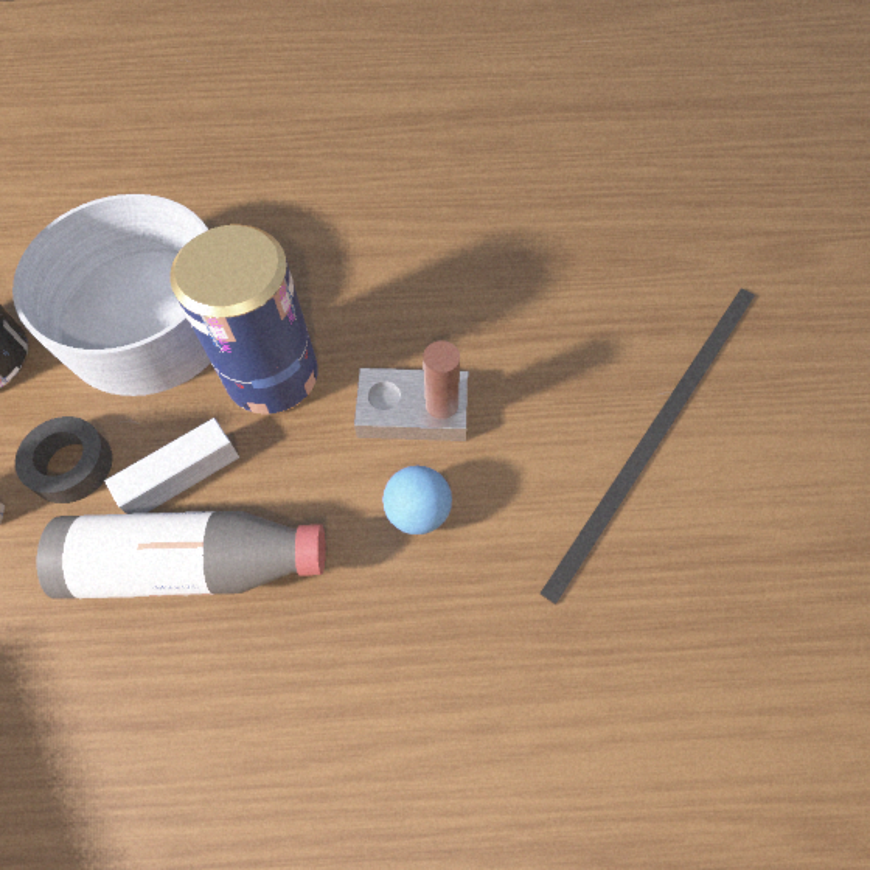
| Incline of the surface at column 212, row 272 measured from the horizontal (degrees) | 0 |
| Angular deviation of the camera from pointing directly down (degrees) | 26 |
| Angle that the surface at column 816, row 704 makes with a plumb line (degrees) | 90 |
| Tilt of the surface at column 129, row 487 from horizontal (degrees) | 1 |
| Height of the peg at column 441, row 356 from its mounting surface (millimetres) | 59 |
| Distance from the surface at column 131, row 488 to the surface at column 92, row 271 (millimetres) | 196 |
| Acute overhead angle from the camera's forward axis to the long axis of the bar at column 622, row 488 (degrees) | 37 |
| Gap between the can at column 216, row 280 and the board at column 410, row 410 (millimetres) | 32 |
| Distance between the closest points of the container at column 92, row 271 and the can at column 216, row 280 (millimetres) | 8 |
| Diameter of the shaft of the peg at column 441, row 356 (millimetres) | 22 |
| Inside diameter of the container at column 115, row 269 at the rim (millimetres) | 128 |
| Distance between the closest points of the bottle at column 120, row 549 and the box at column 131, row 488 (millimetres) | 6 |
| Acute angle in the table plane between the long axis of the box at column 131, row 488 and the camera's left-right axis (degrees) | 35 |
